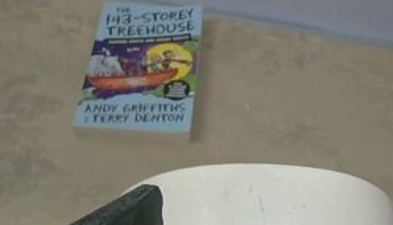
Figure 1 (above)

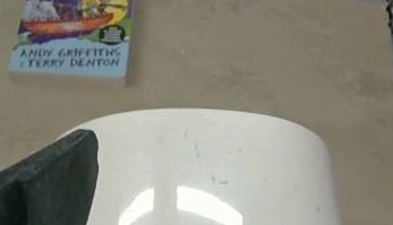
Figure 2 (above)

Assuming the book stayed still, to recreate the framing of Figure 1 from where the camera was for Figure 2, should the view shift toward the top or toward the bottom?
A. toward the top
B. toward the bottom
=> A
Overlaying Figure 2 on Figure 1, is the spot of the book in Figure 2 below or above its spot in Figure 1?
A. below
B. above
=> B
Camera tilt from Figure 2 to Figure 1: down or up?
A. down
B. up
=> B
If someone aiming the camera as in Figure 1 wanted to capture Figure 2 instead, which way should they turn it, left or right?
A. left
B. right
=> B
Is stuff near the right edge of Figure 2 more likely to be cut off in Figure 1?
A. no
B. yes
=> B
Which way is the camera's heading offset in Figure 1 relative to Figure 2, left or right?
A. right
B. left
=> B
